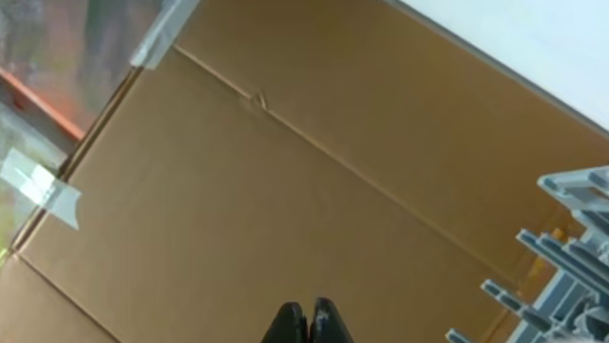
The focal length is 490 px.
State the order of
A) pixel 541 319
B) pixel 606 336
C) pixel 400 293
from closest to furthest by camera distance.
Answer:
pixel 606 336, pixel 541 319, pixel 400 293

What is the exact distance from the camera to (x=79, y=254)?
70.6cm

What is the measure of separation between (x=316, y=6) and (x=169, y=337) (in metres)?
0.500

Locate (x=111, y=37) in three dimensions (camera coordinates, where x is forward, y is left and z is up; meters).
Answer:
(0.717, 0.284, 0.198)

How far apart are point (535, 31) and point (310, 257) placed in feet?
1.249

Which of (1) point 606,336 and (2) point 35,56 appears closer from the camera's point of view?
(1) point 606,336

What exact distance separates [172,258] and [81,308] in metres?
0.155

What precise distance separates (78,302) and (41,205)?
0.152 m

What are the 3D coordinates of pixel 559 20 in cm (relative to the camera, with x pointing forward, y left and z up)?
(46.8, -24.5, 14.5)

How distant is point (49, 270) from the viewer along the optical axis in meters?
0.711

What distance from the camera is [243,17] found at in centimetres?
68.9

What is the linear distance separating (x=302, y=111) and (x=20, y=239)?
0.457m

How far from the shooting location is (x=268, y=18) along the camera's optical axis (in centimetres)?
68.4

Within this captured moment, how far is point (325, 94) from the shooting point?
668 millimetres

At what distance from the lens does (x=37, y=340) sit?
70.9 centimetres

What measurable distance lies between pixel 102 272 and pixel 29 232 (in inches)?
5.11

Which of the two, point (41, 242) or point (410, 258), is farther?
point (41, 242)

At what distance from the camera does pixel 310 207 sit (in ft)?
2.179

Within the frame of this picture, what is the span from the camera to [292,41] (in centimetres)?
67.8

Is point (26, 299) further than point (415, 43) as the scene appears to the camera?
Yes

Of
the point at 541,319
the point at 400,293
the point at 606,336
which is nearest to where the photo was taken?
the point at 606,336

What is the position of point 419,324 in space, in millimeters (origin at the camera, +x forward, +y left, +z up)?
(636, -148, -195)

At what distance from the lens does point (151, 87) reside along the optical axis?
703mm
